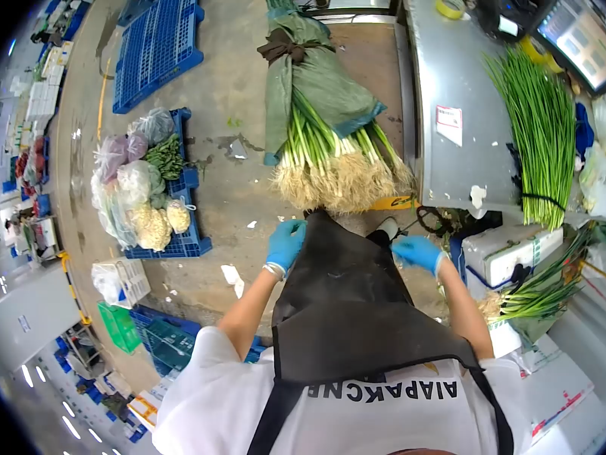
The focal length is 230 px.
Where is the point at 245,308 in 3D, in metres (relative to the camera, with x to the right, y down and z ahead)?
(-0.112, 0.153, 0.418)

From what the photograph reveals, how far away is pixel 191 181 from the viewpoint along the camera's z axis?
1458mm

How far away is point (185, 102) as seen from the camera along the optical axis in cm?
139.6

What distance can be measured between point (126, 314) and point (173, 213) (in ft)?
5.061

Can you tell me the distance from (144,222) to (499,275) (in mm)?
1960

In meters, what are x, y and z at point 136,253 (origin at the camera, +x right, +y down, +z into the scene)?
(-1.468, 0.225, 1.660)

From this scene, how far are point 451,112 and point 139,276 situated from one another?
8.494 feet

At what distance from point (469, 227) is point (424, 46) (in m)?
1.123

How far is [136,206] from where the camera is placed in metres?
1.208

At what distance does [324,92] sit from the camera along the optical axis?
1.756 feet

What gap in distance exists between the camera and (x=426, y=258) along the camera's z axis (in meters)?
0.450

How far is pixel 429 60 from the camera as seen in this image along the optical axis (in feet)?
1.348

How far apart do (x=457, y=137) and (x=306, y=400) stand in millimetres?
607

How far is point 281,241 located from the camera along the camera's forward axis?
50.5cm

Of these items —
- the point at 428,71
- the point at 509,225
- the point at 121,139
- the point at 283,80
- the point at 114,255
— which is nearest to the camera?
the point at 428,71

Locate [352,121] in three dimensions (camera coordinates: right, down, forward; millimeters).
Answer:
(125, -277, 557)

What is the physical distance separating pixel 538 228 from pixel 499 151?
522 mm

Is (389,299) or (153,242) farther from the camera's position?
(153,242)

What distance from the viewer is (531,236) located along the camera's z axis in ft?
1.962

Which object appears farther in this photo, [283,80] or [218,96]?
[218,96]

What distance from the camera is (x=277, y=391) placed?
17.5cm

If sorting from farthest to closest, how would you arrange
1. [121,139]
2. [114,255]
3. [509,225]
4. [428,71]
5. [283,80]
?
[114,255], [121,139], [509,225], [283,80], [428,71]

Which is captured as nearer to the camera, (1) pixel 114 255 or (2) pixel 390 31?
(2) pixel 390 31
